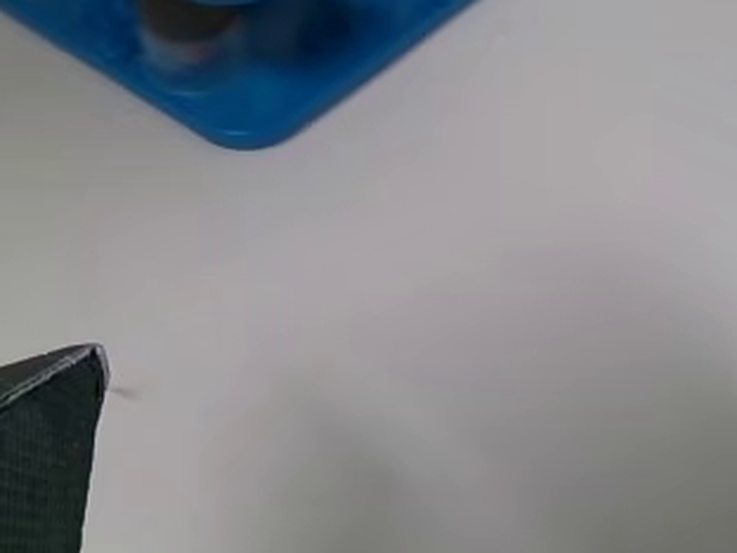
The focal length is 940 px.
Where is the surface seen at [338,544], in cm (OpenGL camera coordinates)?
(-0.5, -4.5, -15.5)

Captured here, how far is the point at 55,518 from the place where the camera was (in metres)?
0.082

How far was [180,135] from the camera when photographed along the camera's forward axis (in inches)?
9.08

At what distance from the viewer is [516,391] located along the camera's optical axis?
0.579 ft

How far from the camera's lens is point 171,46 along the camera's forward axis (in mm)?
222

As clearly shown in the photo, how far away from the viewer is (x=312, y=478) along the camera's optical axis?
0.163 m

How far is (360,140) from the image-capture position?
0.231 meters

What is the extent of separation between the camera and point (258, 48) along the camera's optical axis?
0.786 ft

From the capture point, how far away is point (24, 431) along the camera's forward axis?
77 mm

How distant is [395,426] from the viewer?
0.171 metres
